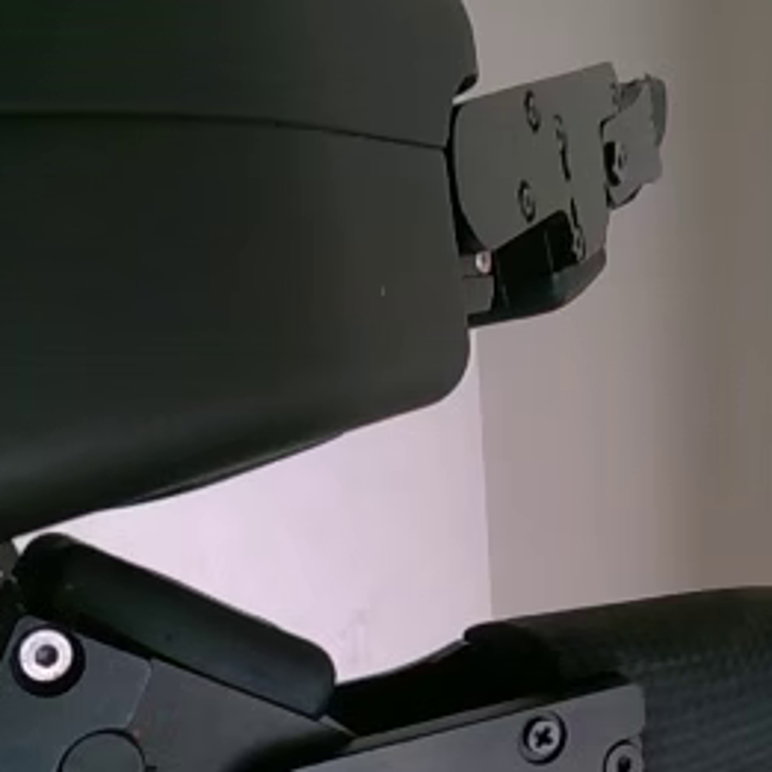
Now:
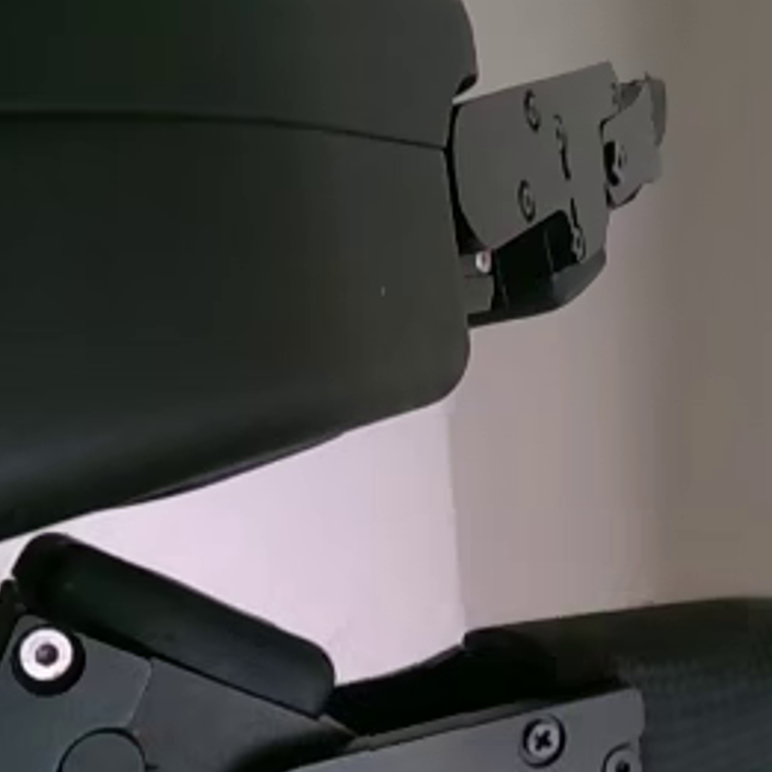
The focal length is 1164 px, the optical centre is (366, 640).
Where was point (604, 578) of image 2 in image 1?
[633, 554]
